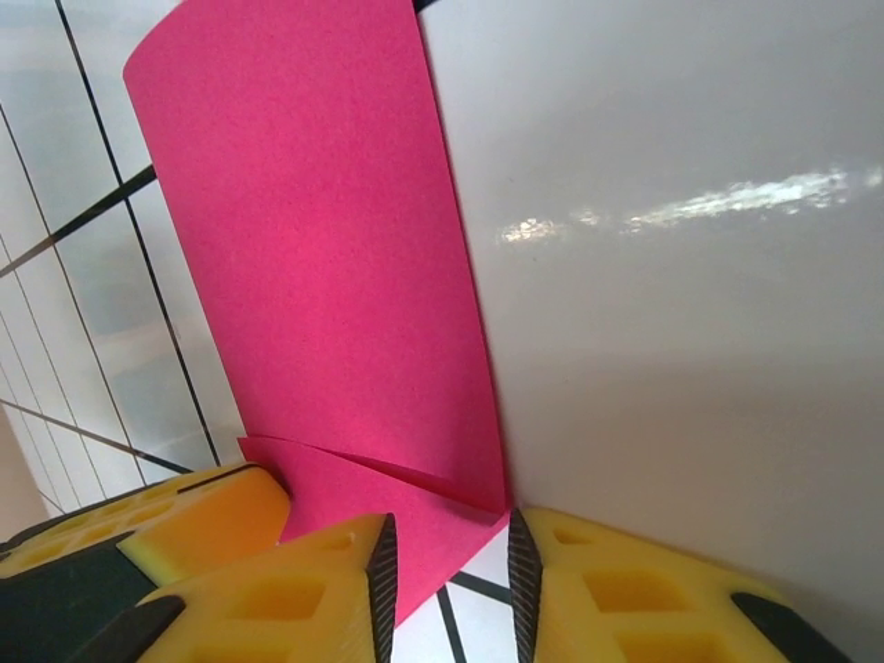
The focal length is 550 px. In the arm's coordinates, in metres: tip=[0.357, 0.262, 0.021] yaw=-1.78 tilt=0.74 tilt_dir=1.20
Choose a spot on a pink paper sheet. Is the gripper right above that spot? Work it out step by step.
Pink paper sheet: pixel (290, 120)
Where the gripper would land: (482, 516)
Error right in the image ≈ -0.042 m
Error up in the image ≈ 0.068 m
Image right, in the arm's axes = (cos(yaw), sin(yaw)) = (cos(-1.78), sin(-1.78)) = (-0.208, -0.978)
Image up, in the arm's axes = (-sin(yaw), cos(yaw)) = (0.978, -0.208)
Move = error right × image right + error up × image up = -0.042 × (-0.208, -0.978) + 0.068 × (0.978, -0.208) = (0.075, 0.027) m
Target = tip + move = (0.357, 0.262) + (0.075, 0.027) = (0.432, 0.289) m
Distance to move = √(0.075² + 0.027²) = 0.080 m
Lined up (within 0.02 m)? 0.080 ≥ 0.02, so no
